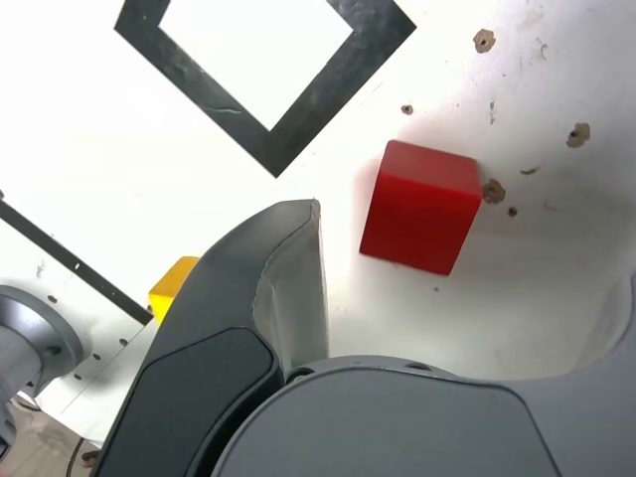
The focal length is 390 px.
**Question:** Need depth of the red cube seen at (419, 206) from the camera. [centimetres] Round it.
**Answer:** 15 centimetres

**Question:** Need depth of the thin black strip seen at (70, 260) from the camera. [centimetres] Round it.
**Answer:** 29 centimetres

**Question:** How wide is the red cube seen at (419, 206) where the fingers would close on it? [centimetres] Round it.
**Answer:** 4 centimetres

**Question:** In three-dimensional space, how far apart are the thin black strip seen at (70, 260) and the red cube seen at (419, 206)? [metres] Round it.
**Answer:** 0.27 metres

